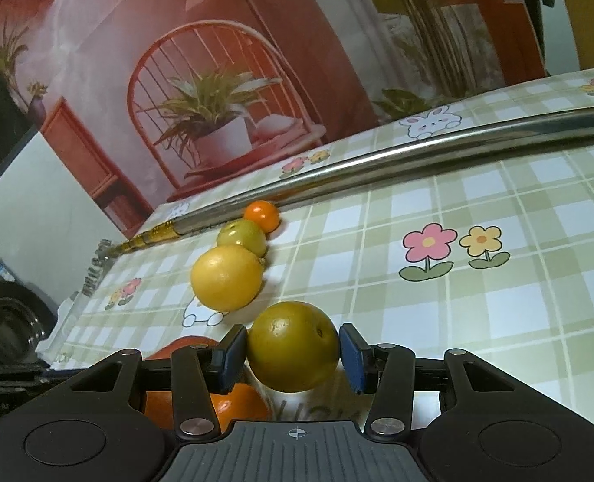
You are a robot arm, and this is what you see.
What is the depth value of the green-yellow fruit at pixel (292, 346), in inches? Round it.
5 inches

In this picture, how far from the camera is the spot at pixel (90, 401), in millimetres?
56 millimetres

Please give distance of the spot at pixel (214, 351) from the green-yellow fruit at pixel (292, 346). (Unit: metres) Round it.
0.03 metres

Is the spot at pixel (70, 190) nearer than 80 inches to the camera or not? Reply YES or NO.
YES

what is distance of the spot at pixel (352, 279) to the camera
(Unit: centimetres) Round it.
24 centimetres

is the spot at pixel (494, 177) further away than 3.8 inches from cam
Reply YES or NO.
YES

